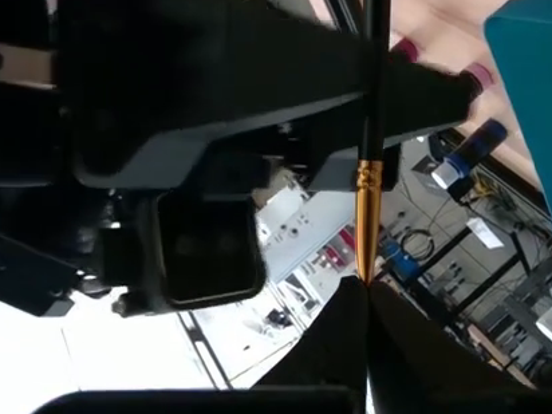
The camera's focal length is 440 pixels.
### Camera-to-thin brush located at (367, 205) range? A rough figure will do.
100 mm

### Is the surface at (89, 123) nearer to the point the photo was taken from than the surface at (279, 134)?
yep

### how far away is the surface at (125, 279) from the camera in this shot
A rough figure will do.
173 mm

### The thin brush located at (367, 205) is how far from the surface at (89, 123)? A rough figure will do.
73 mm

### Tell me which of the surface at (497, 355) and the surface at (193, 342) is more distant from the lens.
the surface at (193, 342)

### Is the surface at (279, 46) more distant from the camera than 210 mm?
nope

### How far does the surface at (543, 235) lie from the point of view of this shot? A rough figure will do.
2864 mm

